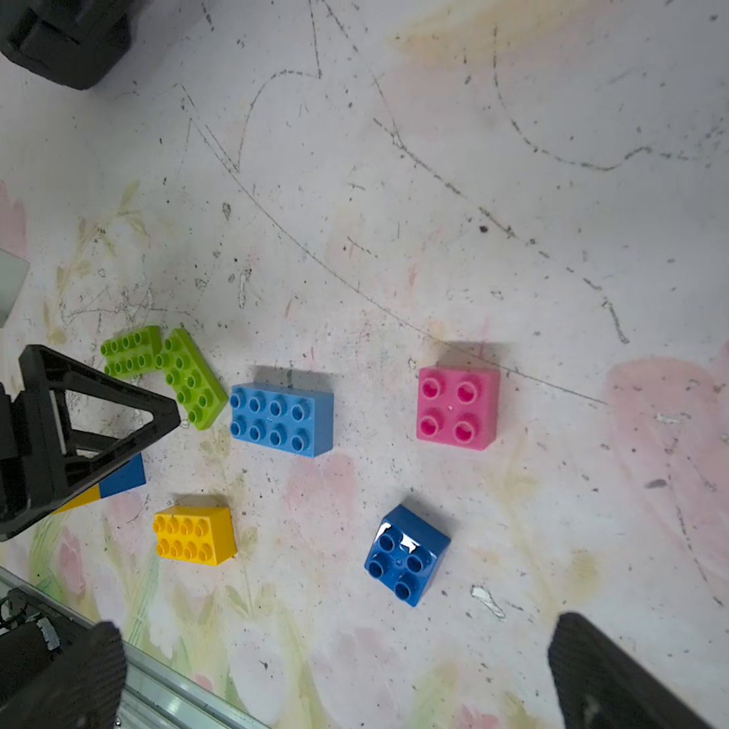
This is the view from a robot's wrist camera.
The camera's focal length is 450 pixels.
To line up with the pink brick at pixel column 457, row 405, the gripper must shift right.
